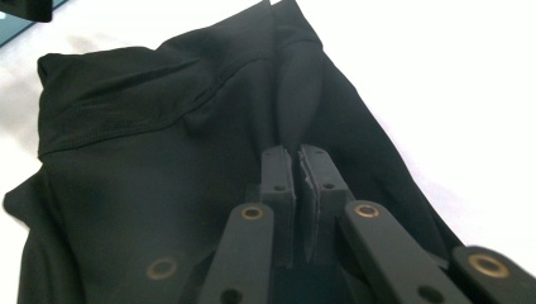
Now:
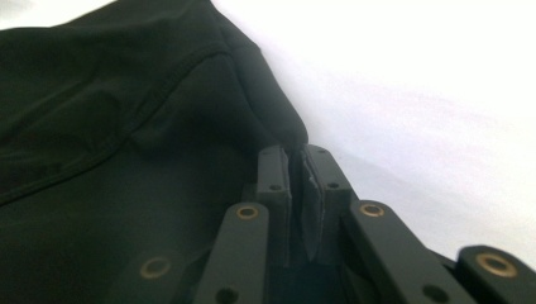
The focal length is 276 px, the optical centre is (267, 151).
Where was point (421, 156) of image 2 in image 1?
out of view
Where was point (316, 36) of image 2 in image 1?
[421, 59]
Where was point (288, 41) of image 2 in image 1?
[392, 66]
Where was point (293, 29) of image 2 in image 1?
[395, 54]
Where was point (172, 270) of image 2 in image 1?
on the gripper
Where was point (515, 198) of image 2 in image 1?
out of view
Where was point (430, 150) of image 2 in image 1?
out of view
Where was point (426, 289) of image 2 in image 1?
on the gripper
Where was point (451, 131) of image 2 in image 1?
out of view
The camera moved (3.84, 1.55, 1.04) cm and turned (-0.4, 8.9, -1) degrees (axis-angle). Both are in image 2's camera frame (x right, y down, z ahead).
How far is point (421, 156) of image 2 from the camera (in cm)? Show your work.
Same point in image 1: out of view, so can't triangulate
Depth ≈ 13.0 cm
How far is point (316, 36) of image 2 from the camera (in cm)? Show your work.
Same point in image 1: (421, 59)
Lens distortion: small
Corrected for the turn = (421, 59) rotated by (0.4, -8.9, 1) degrees = (371, 66)
Parallax in x = 371 - 316 = 55 px
Pixels from centre = 371 - 267 = 104 px
Depth = (focal length * move right - pixels from centre * move ahead) / parallax = (276 * 3.84 - 104 * 1.04) / 55 = (1059.84 - 108.16) / 55 = 951.68 / 55 = 17.3 cm
